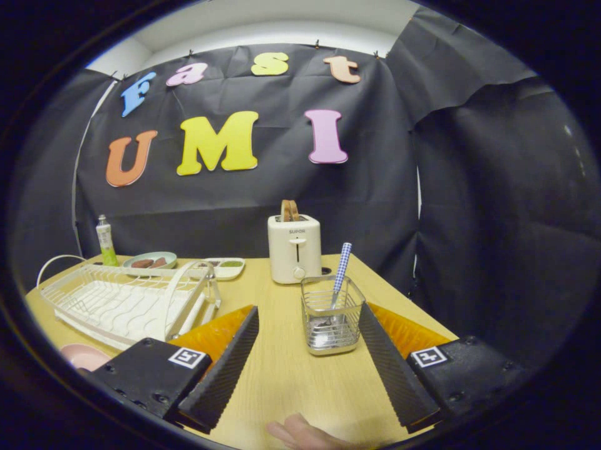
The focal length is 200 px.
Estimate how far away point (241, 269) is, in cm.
54.4
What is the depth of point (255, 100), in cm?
69.5
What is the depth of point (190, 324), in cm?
24.6
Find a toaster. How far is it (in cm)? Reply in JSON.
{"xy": [295, 236], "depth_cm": 44.1}
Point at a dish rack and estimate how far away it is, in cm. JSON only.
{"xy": [158, 302], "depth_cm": 30.5}
